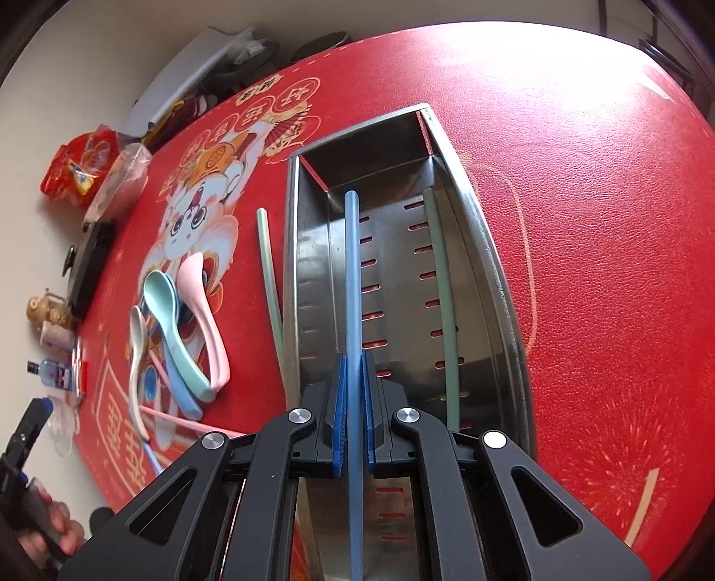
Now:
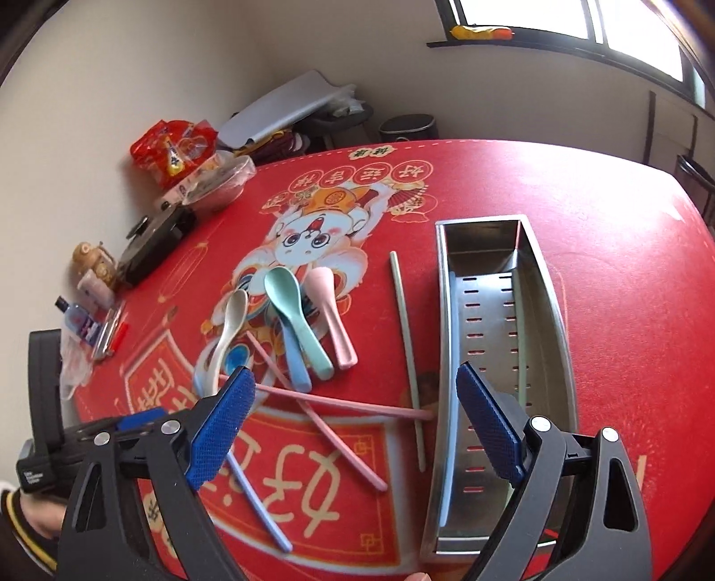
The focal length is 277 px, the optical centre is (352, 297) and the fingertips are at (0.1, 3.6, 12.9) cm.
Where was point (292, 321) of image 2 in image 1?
[166, 337]
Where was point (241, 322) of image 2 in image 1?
[142, 343]
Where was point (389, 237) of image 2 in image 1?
[261, 189]
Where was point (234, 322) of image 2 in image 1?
[139, 344]
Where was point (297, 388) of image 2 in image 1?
[190, 415]
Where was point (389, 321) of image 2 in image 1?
[258, 309]
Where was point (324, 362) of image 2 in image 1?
[200, 383]
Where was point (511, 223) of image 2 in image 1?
[410, 119]
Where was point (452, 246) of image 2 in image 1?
[331, 177]
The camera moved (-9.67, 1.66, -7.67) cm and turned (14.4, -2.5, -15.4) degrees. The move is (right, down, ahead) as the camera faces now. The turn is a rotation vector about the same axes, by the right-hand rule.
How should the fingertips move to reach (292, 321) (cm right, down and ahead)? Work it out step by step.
Same point in image 1: (166, 337)
Lens distortion: too large to triangulate
Depth by eye ≈ 26.3 cm
Right of the camera ≈ -5.8 cm
Down from the camera ≈ 2.4 cm
From the fingertips = (right, down, depth) - fingertips = (-5.8, 2.4, 26.3) - (0.1, 3.6, 12.9) = (-5.9, -1.2, 13.4) cm
Would closing now pinch that exact spot? no
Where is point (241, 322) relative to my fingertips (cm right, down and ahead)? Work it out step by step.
Same point in image 1: (142, 343)
Lens distortion: too large to triangulate
Depth by eye ≈ 30.3 cm
Right of the camera ≈ -12.9 cm
Down from the camera ≈ 3.0 cm
From the fingertips = (right, down, depth) - fingertips = (-12.9, 3.0, 30.3) - (0.1, 3.6, 12.9) = (-13.0, -0.6, 17.4) cm
Would closing now pinch that exact spot? no
